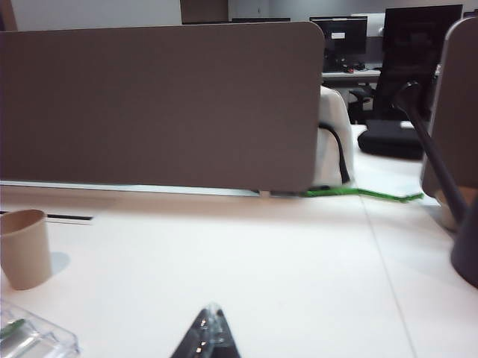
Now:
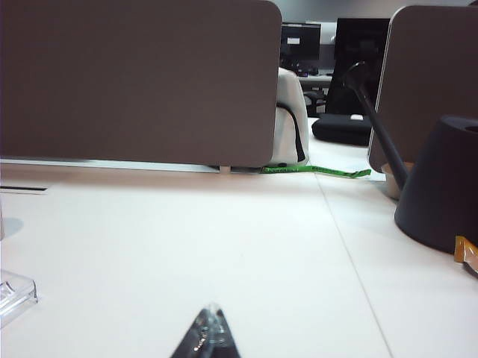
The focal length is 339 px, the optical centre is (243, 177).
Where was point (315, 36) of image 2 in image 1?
[361, 29]
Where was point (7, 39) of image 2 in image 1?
[54, 73]
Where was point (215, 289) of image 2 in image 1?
[252, 347]
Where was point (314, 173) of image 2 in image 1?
[360, 196]
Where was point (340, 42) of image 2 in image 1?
[388, 35]
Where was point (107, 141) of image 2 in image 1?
[149, 167]
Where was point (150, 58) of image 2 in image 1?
[188, 86]
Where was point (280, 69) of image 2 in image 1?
[322, 89]
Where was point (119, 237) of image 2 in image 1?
[158, 277]
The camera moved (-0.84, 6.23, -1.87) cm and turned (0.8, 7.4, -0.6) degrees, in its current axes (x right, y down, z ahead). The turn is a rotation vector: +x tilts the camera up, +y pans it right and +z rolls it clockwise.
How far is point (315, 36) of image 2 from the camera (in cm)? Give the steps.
Match in image 1: (361, 29)
Lens distortion: small
Corrected for the turn = (361, 29) rotated by (-0.8, -7.4, 0.6) degrees = (315, 41)
Disparity in y = 41 - 36 = 5 px, too small to triangulate
Depth: about 352.3 cm
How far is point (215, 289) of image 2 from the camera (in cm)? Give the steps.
Match in image 1: (252, 347)
Lens distortion: small
Corrected for the turn = (252, 347) rotated by (-0.8, -7.4, 0.6) degrees = (206, 354)
Disparity in y = 354 - 289 = 65 px
Pixels from centre = 354 - 177 = 177 px
Depth = (focal length * move down - pixels from centre * move ahead) / disparity = (339 * 6.23 - 177 * (-1.87)) / 65 = (2111.97 - (-330.99)) / 65 = 2442.96 / 65 = 37.6 cm
